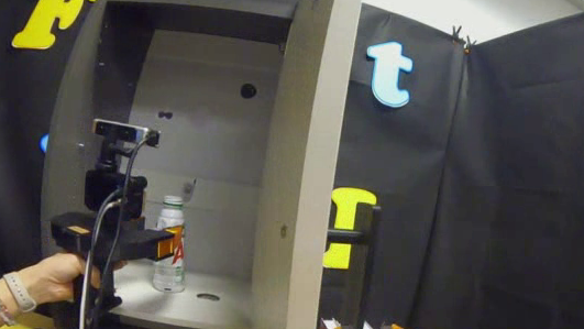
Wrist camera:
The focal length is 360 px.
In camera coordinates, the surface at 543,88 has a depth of 824 mm.
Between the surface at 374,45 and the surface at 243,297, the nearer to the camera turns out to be the surface at 243,297.
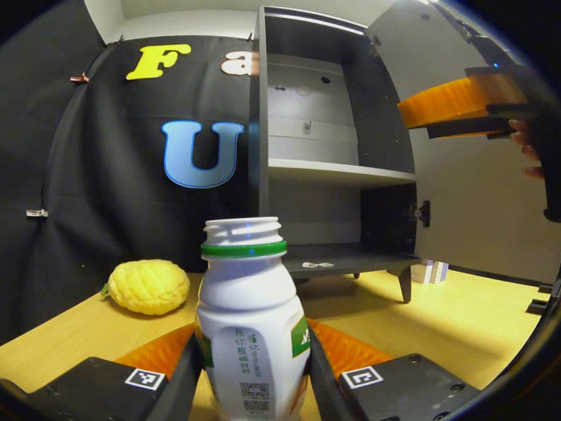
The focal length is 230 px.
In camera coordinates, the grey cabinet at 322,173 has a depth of 423 mm.
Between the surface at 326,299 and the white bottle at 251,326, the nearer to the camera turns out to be the white bottle at 251,326.
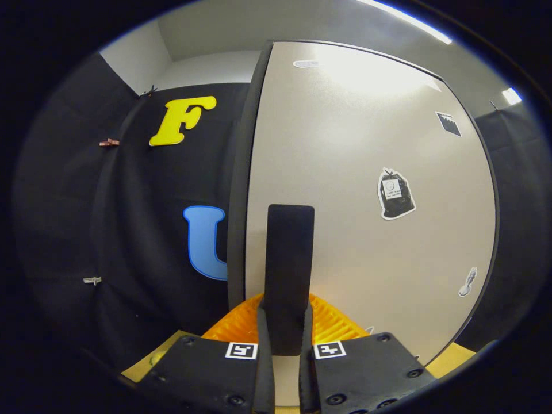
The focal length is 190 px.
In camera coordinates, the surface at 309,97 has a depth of 141 mm.
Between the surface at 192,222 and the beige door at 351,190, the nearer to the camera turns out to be the beige door at 351,190.
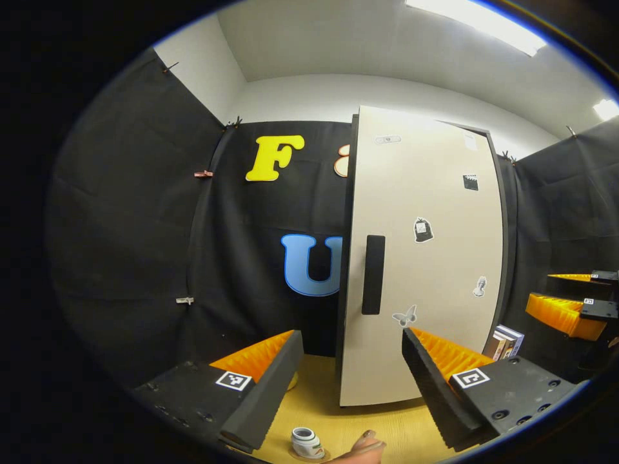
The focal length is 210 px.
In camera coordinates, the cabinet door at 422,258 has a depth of 377 mm.
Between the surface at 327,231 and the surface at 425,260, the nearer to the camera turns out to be the surface at 425,260.
